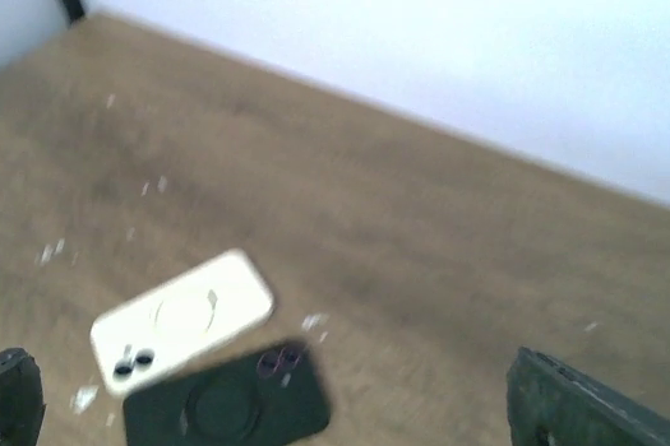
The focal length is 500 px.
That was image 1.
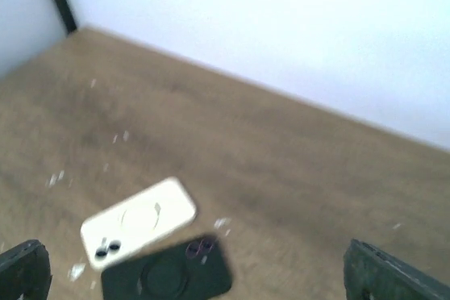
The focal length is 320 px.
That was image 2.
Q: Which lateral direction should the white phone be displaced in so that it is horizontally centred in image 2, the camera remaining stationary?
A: right
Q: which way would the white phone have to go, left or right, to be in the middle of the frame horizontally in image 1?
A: right
